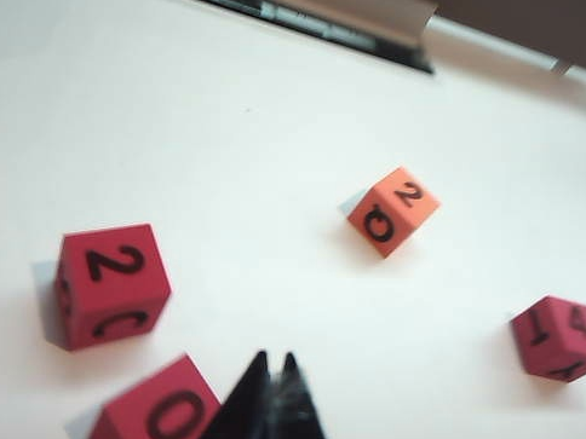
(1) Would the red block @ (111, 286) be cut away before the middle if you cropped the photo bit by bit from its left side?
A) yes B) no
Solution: A)
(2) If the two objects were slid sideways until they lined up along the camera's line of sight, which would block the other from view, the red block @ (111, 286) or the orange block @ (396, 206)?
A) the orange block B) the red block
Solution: B)
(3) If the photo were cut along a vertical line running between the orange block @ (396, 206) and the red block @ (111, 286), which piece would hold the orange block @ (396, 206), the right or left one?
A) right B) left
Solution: A)
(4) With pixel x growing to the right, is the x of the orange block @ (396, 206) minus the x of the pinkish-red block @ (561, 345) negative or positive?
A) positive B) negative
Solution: B)
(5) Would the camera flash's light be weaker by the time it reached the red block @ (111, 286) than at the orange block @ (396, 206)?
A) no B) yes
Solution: A)
